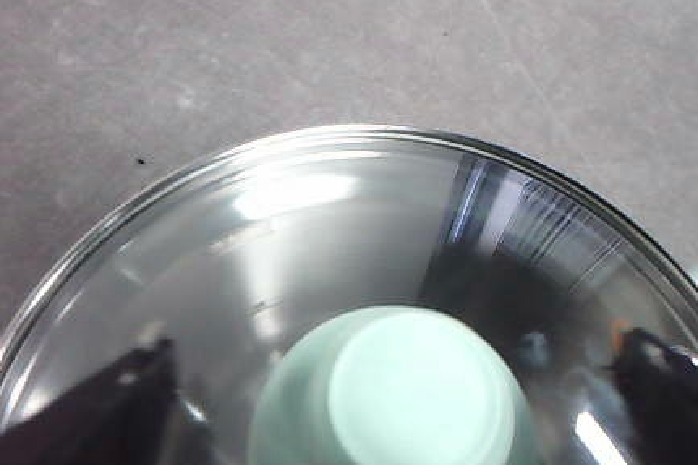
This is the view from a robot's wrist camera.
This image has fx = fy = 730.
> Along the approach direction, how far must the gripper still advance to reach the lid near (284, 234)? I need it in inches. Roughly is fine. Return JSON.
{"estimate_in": 2}
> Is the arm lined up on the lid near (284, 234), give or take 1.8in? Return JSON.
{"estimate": true}
